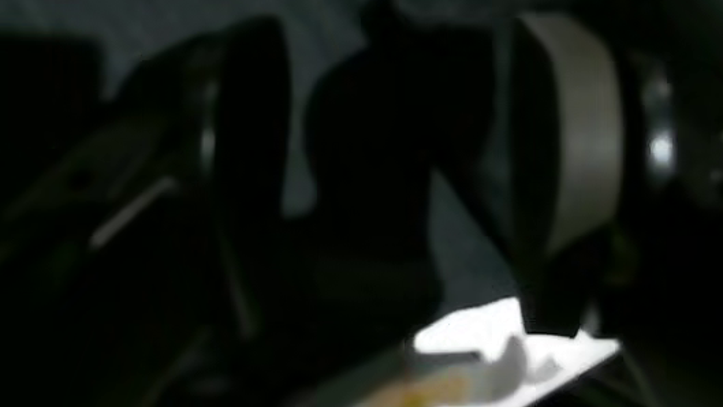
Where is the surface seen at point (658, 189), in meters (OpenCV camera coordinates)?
(0.034, -0.002, 0.083)

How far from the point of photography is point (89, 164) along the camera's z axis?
0.088 meters

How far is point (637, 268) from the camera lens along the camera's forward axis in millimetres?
89

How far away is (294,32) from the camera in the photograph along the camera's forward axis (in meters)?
0.148

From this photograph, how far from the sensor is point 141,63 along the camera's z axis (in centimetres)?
14.5

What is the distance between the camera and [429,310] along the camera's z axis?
16.2 cm

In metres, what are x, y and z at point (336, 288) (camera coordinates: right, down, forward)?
(-0.005, 0.017, 0.156)

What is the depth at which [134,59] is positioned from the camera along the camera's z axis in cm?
14.6

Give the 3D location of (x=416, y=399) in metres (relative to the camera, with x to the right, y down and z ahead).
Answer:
(0.012, 0.042, 0.167)

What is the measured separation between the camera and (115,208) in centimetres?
8.0

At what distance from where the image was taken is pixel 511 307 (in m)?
0.166

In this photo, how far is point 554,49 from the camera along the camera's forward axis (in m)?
0.090
